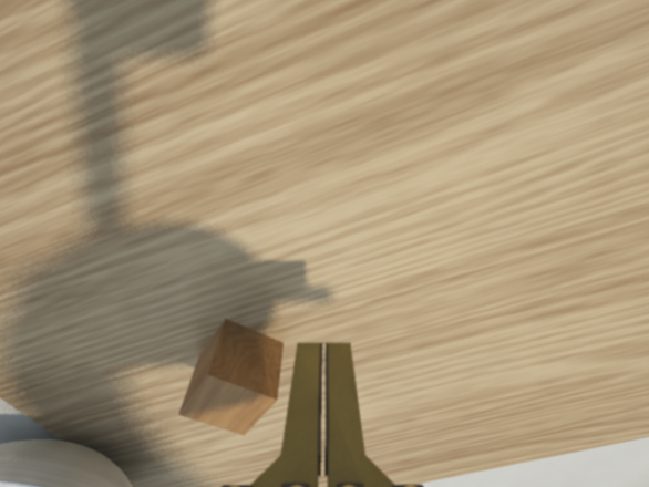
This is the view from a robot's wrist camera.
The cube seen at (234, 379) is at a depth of 17 cm.
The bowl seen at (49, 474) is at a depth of 21 cm.
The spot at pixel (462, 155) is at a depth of 15 cm.
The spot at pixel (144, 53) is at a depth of 13 cm.
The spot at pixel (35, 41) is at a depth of 12 cm.
